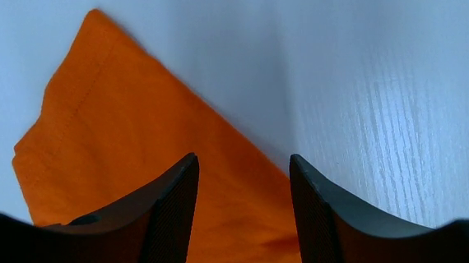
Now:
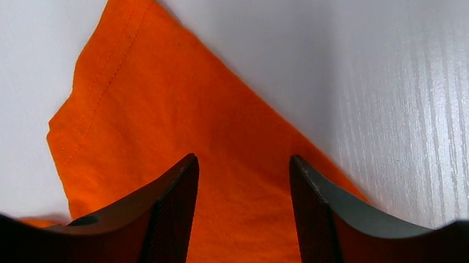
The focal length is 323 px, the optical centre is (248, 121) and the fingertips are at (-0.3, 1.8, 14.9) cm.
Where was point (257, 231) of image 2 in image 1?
[221, 237]
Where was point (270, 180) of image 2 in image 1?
[232, 189]
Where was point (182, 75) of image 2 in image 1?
[149, 97]
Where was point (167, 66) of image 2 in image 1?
[134, 90]
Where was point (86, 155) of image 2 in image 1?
[54, 176]
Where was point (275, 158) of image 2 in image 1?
[236, 169]
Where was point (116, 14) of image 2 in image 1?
[86, 44]
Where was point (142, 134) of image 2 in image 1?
[111, 153]
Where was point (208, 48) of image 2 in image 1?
[172, 74]
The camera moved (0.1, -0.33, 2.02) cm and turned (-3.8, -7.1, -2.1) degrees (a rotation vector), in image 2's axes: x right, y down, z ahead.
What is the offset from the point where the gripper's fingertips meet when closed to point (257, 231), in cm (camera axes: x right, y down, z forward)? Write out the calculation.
In image 1: (221, 237)
Lens distortion: small
Corrected for the turn = (221, 237) rotated by (3.8, 7.1, 2.1) degrees = (258, 213)
Parallax in y = 213 − 231 = -18 px
Pixels from centre = 213 − 121 = 92 px
Depth = (focal length × move down − pixels from centre × move ahead) ÷ parallax = (323 × (-0.33) − 92 × 2.02) ÷ (-18) = (-106.59 − 185.84) ÷ (-18) = -292.43 ÷ (-18) = 16.2 cm
Right of the camera = (x − centre x) × depth ÷ focal length = (257 − 248) × 16.2 ÷ 323 = 0.5 cm
Down from the camera = (y − centre y) × depth ÷ focal length = (231 − 121) × 16.2 ÷ 323 = 5.5 cm
Offset = (right, down, depth) − fingertips = (0.5, 5.5, 16.2) − (-0.3, 1.8, 14.9) = (0.8, 3.7, 1.3) cm
Between the fingers? no
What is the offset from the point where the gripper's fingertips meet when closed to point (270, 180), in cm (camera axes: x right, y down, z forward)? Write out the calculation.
In image 1: (232, 189)
Lens distortion: small
Corrected for the turn = (232, 189) rotated by (3.8, 7.1, 2.1) degrees = (270, 167)
Parallax in y = 167 − 180 = -13 px
Pixels from centre = 167 − 121 = 46 px
Depth = (focal length × move down − pixels from centre × move ahead) ÷ parallax = (323 × (-0.33) − 46 × 2.02) ÷ (-13) = (-106.59 − 92.92) ÷ (-13) = -199.51 ÷ (-13) = 15.3 cm
Right of the camera = (x − centre x) × depth ÷ focal length = (270 − 248) × 15.3 ÷ 323 = 1.0 cm
Down from the camera = (y − centre y) × depth ÷ focal length = (180 − 121) × 15.3 ÷ 323 = 2.8 cm
Offset = (right, down, depth) − fingertips = (1.0, 2.8, 15.3) − (-0.3, 1.8, 14.9) = (1.3, 1.0, 0.4) cm
Between the fingers? maybe
